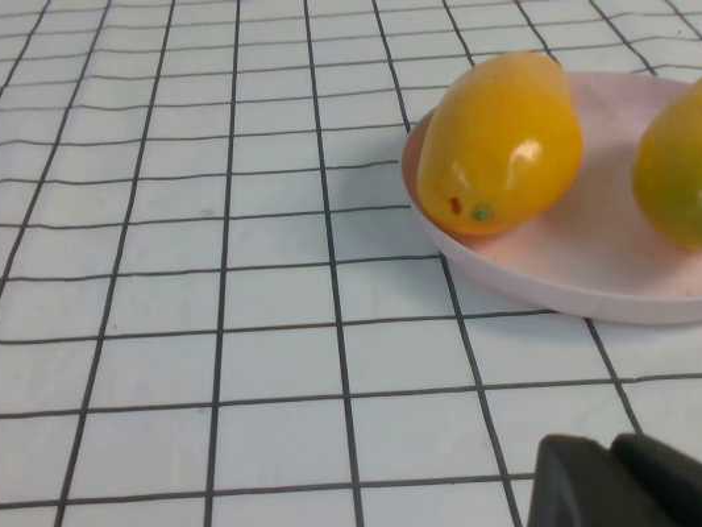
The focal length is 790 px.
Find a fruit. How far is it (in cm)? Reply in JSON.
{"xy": [499, 142], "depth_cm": 30.6}
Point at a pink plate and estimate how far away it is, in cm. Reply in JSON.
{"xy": [585, 262], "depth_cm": 33.5}
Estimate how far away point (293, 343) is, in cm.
31.6
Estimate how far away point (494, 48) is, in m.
0.497
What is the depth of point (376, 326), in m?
0.319
